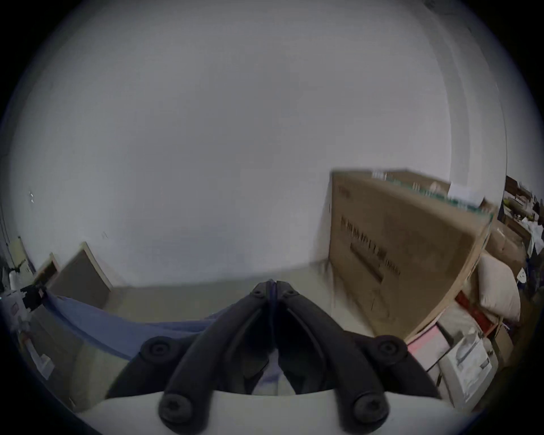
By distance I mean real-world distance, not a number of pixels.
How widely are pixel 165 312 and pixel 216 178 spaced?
66.1 cm

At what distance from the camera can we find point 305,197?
2.219 ft

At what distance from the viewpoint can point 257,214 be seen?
0.67m

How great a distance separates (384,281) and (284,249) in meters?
0.47

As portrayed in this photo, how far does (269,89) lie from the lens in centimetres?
47.0

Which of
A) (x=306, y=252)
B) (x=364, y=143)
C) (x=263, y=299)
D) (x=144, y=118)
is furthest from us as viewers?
(x=306, y=252)

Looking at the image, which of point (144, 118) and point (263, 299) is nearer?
point (263, 299)

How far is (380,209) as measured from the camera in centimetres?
40.1

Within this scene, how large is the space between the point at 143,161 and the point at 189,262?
0.51m

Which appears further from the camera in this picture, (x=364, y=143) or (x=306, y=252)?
(x=306, y=252)

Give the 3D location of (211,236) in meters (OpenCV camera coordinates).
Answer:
(-0.267, 0.082, 0.676)

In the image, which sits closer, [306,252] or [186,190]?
[186,190]

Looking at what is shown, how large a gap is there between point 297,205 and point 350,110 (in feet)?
1.61

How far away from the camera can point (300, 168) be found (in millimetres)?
618

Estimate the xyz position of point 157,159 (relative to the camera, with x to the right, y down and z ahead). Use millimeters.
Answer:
(-445, -230, 500)

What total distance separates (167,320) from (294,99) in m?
1.06

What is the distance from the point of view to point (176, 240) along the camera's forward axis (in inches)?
25.84

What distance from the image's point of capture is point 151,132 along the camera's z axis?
0.45 m

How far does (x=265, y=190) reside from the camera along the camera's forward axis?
2.079 ft

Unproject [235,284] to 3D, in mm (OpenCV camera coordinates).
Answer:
(-178, 324, 732)

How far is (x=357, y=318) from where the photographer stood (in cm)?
47.8

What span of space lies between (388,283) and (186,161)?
0.81 metres

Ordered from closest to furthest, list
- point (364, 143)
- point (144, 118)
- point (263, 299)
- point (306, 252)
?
point (263, 299), point (144, 118), point (364, 143), point (306, 252)
